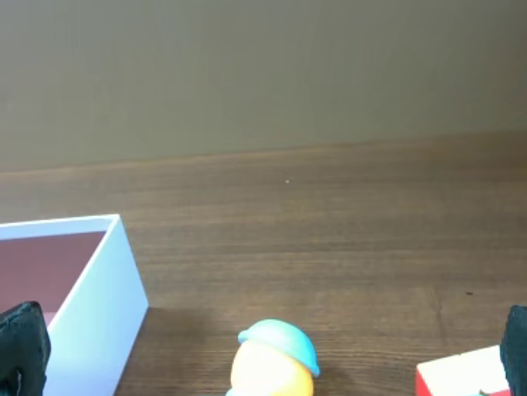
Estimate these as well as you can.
Prompt: How far ahead of the fingertips, along the gripper's axis, is the colour-tiled cube at 461,381 (cm)?
Response: Roughly 9.0 centimetres.

Prompt: how far should the hand go to the side and up or down to be in front of the colour-tiled cube at 461,381
(Unit: cm)
Response: It needs 9.0 centimetres to the right and 12.4 centimetres down.

